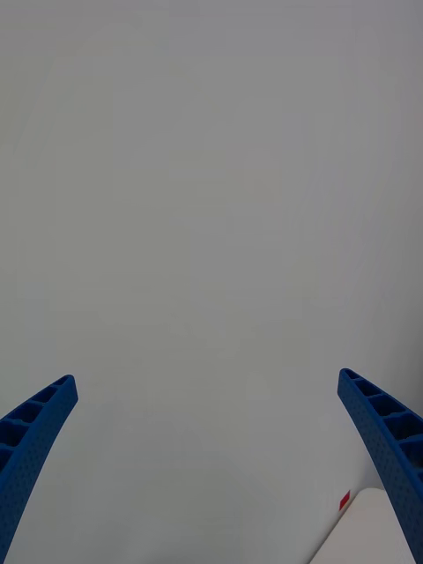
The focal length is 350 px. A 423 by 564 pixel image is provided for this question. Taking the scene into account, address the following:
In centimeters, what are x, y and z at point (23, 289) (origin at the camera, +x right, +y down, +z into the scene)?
(-10.6, 0.3, 19.6)

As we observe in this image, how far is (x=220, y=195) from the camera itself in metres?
0.302

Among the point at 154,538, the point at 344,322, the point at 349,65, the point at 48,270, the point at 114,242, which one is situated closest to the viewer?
the point at 48,270

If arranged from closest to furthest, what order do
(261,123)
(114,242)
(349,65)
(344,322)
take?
(114,242)
(261,123)
(349,65)
(344,322)

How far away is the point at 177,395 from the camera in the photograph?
0.947 ft

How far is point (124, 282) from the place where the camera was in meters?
0.243

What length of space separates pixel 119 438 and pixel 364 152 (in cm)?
48.0

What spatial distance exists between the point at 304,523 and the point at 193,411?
34.3 centimetres

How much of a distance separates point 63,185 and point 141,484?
0.229 metres

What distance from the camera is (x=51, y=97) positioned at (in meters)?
0.196

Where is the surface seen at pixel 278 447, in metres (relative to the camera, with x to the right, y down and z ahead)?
(0.083, 0.199, 0.419)

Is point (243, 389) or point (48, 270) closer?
point (48, 270)

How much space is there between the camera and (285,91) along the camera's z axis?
35.0 centimetres

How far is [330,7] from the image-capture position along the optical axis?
1.288 feet

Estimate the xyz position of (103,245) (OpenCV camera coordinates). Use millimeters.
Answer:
(-70, -25, 228)

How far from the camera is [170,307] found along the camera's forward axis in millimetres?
274

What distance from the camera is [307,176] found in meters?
0.395

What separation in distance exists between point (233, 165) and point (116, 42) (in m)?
0.129

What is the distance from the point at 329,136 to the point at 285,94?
0.096 metres

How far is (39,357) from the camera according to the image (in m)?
0.205

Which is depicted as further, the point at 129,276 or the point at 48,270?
the point at 129,276

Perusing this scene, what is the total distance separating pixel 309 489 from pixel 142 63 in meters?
0.556

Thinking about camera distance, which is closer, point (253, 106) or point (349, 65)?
point (253, 106)
